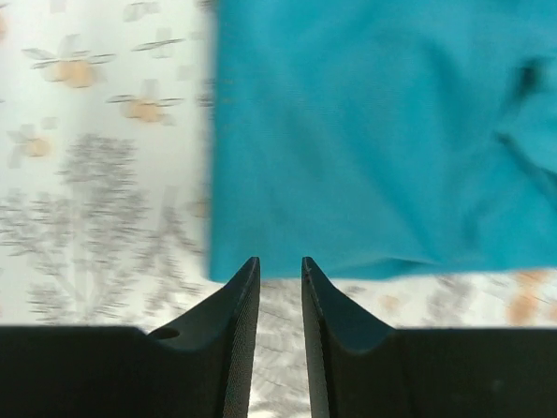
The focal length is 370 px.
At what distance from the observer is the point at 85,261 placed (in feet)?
0.659

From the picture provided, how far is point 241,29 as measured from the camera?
187 millimetres

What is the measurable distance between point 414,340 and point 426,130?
222 millimetres

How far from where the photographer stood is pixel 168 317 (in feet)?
0.717

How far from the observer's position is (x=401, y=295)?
0.257m

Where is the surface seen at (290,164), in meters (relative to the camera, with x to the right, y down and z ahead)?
(0.007, -0.025, 0.209)

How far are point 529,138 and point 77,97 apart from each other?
0.267 meters

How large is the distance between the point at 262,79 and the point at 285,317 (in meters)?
0.145

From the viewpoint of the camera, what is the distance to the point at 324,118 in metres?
0.211

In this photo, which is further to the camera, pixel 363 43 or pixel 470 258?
pixel 470 258

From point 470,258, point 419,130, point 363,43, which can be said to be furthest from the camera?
point 470,258

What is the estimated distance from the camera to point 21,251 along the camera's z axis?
192 millimetres

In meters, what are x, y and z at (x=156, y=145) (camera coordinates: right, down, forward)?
(-0.065, -0.034, 0.198)

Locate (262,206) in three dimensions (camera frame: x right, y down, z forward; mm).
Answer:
(-9, -1, 210)

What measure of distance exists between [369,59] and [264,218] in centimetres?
10.9

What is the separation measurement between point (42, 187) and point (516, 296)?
0.334 metres

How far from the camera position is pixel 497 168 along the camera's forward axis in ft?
0.801

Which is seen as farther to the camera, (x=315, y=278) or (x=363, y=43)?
(x=363, y=43)

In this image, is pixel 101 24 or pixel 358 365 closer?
pixel 358 365

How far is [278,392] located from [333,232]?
118 millimetres

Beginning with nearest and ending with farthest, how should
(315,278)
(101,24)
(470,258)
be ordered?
(315,278) < (101,24) < (470,258)

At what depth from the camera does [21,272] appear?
7.64 inches

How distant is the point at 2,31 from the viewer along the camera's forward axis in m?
0.172
